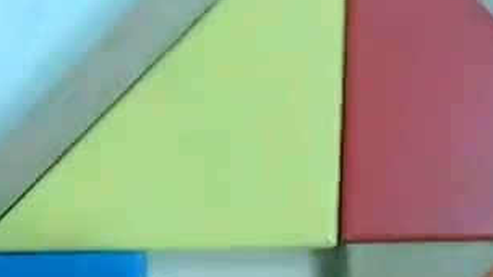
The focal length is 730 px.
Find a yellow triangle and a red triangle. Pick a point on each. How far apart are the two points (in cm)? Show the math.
Yellow triangle: at (216, 156), depth: about 14.1 cm
Red triangle: at (466, 144), depth: about 14.2 cm
Offset in the image plane: about 4.9 cm
Depth offset = 14.2 - 14.1 = 0.1 cm
Total distance = sqrt(offset in the image plane^2 + depth offset^2) = sqrt(4.9^2 + 0.1^2) = 4.9 cm
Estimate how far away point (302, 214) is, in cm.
14.3
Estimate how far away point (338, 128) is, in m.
0.14
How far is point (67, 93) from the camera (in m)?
0.14
